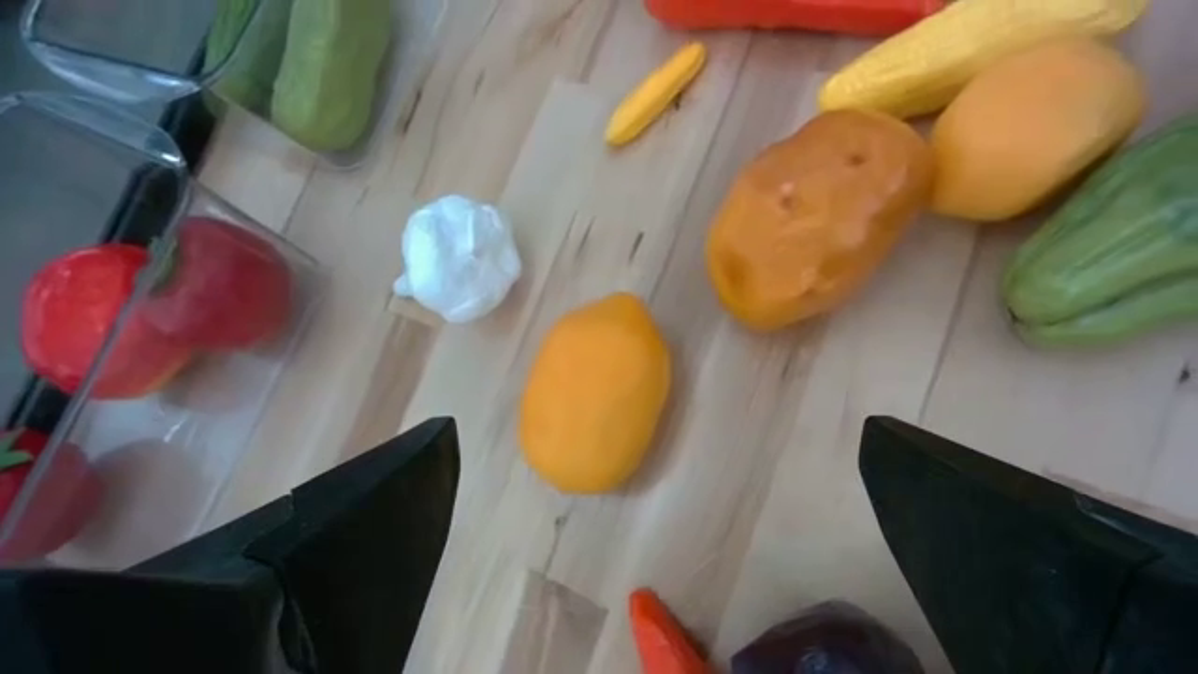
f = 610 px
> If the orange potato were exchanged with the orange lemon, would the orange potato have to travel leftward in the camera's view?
Yes.
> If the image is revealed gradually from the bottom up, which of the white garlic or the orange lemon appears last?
The white garlic.
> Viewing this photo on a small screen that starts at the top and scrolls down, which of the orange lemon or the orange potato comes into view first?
The orange potato.
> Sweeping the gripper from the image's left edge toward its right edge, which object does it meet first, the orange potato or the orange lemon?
The orange lemon.
